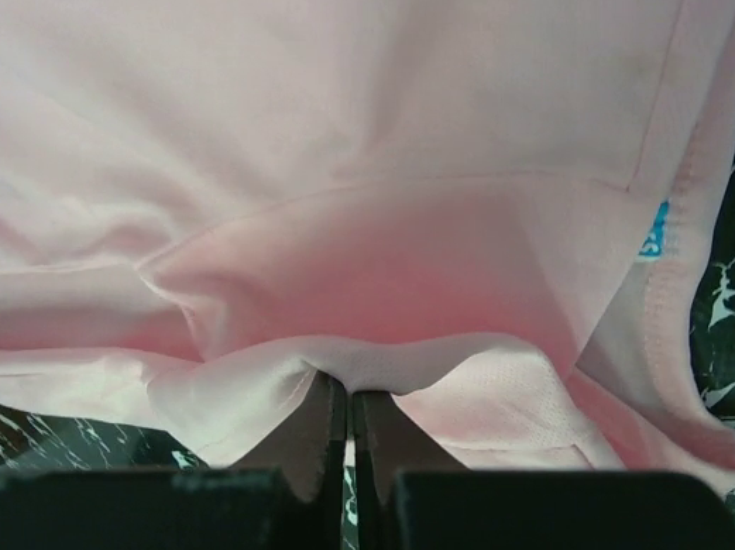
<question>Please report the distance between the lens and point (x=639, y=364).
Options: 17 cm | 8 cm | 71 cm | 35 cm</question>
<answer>17 cm</answer>
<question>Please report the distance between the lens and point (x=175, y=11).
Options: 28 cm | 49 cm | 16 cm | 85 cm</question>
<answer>16 cm</answer>
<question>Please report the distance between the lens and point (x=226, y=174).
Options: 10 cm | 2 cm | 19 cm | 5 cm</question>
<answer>19 cm</answer>
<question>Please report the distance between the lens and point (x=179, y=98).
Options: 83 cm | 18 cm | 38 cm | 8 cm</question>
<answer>18 cm</answer>
